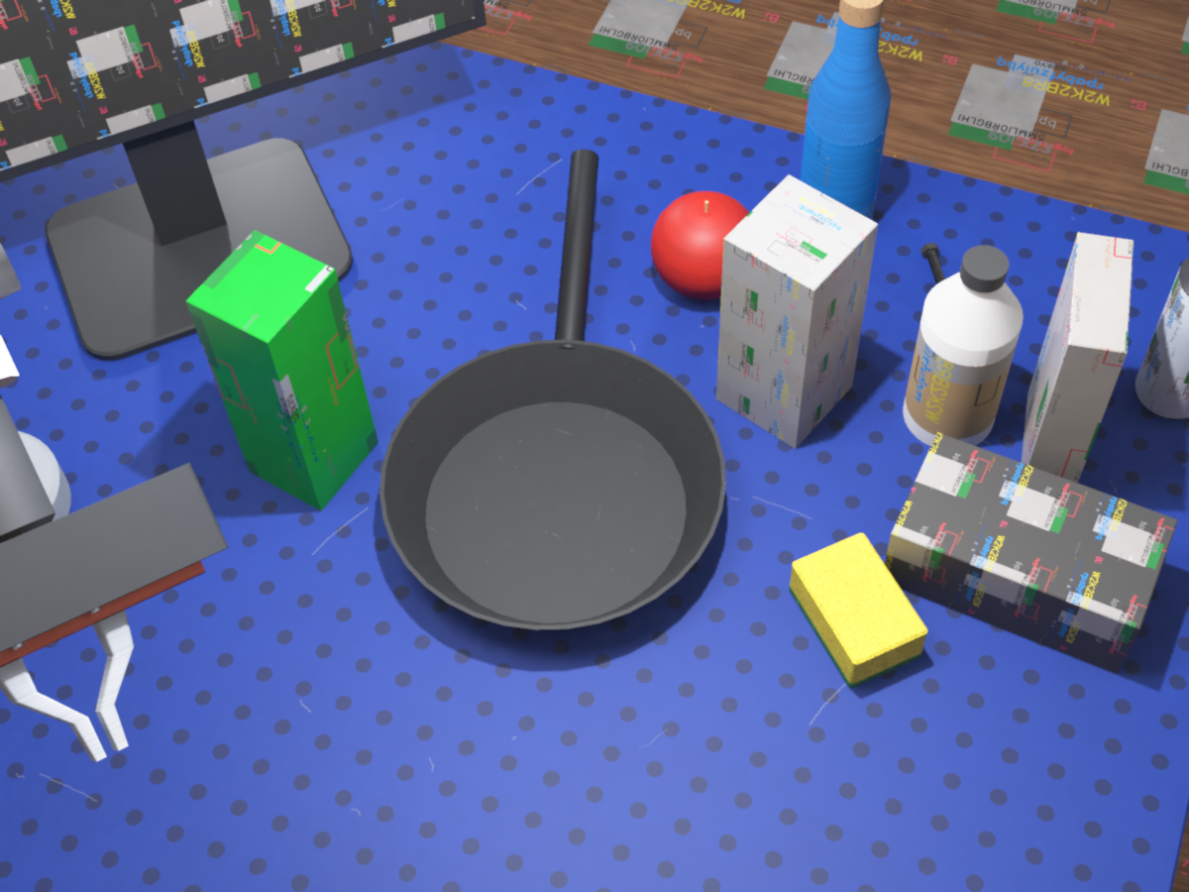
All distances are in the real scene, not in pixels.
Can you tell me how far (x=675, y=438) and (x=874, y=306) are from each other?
206 mm

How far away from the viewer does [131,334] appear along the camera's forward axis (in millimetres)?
1270

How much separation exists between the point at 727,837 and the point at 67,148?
67.5cm

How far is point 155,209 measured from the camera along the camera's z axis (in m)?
1.287

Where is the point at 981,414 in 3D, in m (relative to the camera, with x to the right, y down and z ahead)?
(0.273, -0.022, 1.164)

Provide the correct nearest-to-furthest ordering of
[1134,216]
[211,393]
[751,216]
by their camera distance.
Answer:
[751,216], [211,393], [1134,216]

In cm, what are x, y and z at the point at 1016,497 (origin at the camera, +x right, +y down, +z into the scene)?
(28.1, 3.4, 109.6)

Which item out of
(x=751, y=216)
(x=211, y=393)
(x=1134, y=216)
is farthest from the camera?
(x=1134, y=216)

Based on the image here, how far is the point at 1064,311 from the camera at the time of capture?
3.527 ft

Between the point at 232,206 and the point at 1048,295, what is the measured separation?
65.5cm

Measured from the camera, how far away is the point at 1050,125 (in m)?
2.255

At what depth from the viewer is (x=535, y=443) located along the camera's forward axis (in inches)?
47.51

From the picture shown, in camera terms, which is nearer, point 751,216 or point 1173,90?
point 751,216

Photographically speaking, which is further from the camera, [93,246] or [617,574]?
[93,246]

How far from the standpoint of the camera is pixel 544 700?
109.4 centimetres

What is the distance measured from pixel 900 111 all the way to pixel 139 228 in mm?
1267

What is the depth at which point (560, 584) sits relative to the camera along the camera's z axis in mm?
1139

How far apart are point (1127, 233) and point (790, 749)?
1.729 feet

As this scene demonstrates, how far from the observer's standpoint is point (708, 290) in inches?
48.96

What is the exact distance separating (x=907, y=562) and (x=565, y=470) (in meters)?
0.255

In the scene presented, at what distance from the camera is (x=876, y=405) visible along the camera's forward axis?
122.0 centimetres

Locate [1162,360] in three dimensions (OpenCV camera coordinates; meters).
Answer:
(0.401, -0.060, 1.162)
